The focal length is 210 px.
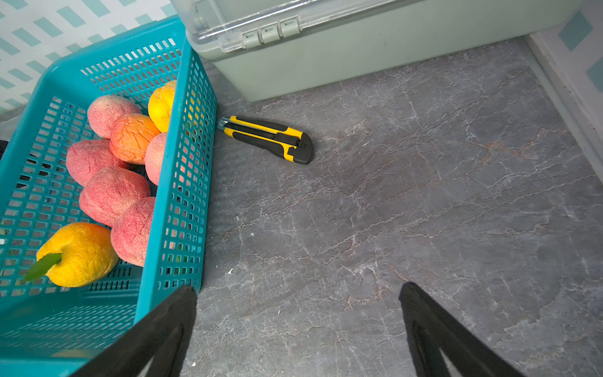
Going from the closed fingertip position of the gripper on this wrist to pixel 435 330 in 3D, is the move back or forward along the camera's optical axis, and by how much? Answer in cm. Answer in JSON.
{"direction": "back", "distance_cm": 2.5}

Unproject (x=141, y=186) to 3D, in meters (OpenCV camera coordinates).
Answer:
(-0.211, 0.005, 0.285)

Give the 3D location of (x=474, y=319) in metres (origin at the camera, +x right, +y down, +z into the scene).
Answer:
(0.157, 0.113, 0.186)

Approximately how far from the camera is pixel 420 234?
8.53 inches

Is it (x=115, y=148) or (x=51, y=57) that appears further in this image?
(x=51, y=57)

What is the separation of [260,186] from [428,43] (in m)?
0.26

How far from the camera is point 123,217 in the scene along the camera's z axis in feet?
0.76

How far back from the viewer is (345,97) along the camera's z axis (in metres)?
0.29

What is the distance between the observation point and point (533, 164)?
0.694 ft

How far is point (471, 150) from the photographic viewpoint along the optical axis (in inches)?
9.05

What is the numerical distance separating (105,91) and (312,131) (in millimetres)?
347

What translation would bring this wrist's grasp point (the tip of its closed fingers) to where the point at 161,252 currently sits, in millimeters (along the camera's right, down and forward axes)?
(-112, 3, 78)

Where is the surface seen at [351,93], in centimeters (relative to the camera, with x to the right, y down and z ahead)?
(7.5, -11.5, 29.1)

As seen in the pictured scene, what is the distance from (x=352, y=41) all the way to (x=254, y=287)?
279 mm

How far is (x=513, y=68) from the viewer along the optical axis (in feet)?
0.81

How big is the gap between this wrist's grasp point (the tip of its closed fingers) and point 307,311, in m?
0.15

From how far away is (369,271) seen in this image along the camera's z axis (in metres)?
0.22

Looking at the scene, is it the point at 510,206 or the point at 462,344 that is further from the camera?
the point at 510,206

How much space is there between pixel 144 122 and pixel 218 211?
158mm

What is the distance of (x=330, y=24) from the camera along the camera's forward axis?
205 mm

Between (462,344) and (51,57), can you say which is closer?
(462,344)

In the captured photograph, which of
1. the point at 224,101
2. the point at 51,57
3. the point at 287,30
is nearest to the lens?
the point at 287,30

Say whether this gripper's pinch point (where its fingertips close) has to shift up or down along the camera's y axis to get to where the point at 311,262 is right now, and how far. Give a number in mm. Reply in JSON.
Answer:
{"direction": "down", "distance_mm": 32}

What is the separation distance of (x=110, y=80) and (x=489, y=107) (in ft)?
1.72

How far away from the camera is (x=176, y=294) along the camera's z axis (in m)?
0.09

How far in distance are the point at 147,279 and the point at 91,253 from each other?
16.0 centimetres

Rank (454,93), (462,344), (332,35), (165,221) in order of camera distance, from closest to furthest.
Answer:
(462,344) → (165,221) → (332,35) → (454,93)
